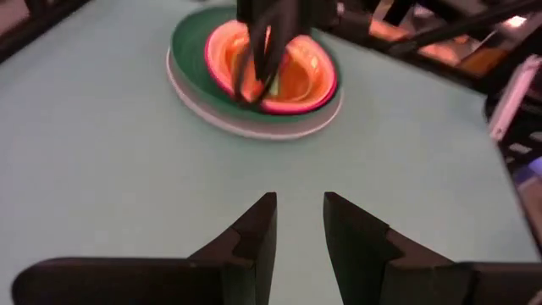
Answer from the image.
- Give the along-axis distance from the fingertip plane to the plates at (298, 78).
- approx. 0.334 metres
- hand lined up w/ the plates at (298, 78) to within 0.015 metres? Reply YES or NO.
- NO
